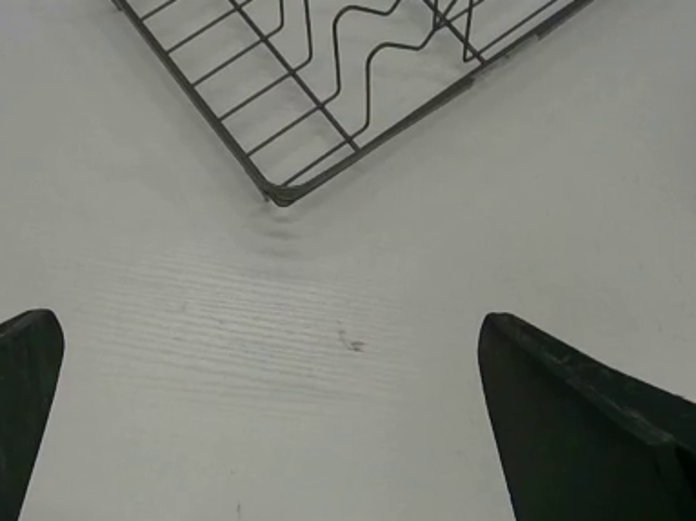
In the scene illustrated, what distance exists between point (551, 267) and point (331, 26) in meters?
0.22

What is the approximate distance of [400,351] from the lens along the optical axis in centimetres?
44.2

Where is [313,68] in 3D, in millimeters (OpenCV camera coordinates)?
(-24, -130, 475)

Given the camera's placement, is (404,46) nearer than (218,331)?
No

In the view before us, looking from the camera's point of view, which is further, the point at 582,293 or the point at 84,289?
the point at 582,293

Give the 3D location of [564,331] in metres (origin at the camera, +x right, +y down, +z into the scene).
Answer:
(0.135, 0.044, 0.457)

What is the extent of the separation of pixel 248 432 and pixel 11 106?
0.26m

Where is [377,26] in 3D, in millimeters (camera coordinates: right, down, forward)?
(20, -162, 489)

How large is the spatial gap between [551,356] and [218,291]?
1.119 feet

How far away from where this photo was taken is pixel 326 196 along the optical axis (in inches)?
18.10

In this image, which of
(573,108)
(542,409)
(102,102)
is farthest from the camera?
(573,108)

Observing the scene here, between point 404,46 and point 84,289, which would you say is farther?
point 404,46

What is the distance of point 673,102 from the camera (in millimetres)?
505

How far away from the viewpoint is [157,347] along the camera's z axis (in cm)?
42.5

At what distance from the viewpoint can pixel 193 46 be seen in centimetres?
46.7

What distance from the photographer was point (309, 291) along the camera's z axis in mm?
444

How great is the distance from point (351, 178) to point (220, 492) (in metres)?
0.21

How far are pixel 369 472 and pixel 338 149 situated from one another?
20.4 centimetres

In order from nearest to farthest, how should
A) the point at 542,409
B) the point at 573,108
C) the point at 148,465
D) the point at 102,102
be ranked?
the point at 542,409 < the point at 148,465 < the point at 102,102 < the point at 573,108

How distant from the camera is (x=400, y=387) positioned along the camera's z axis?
436 mm

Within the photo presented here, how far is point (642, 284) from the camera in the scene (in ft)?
1.54

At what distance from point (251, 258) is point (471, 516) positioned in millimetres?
202

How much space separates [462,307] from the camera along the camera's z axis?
45.3 centimetres
